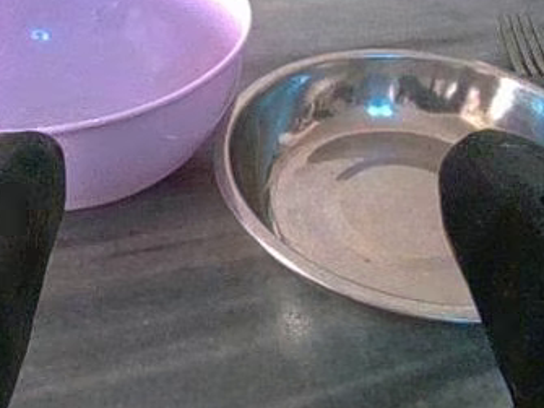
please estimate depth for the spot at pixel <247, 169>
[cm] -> around 22.8 centimetres
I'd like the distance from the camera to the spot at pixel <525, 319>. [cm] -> around 8.2 centimetres
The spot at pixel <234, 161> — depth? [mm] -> around 223 millimetres
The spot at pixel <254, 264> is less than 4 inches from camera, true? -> no
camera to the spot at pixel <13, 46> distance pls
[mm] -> around 261 millimetres
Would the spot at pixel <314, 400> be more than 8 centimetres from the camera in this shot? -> yes
